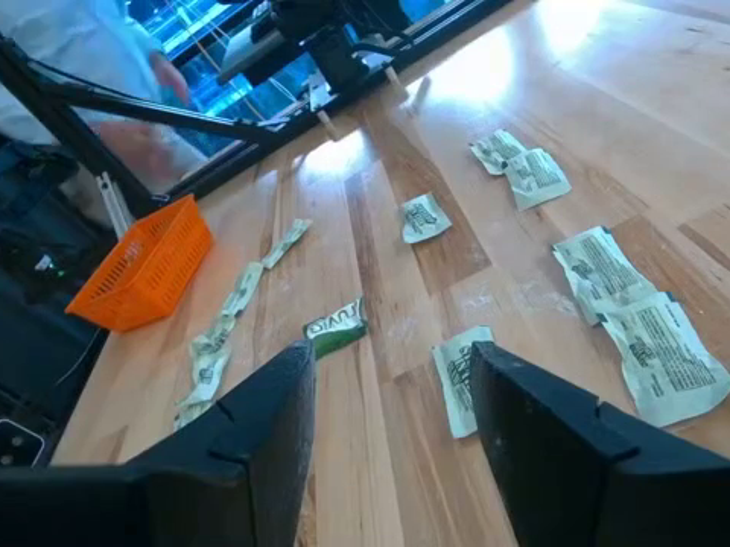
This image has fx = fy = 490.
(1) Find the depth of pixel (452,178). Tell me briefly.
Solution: 40 centimeters or so.
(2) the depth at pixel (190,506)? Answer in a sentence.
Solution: That's 4 centimeters.
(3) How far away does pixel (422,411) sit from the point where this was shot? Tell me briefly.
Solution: Maybe 25 centimeters.
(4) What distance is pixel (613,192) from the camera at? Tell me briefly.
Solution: 29 centimeters or so.
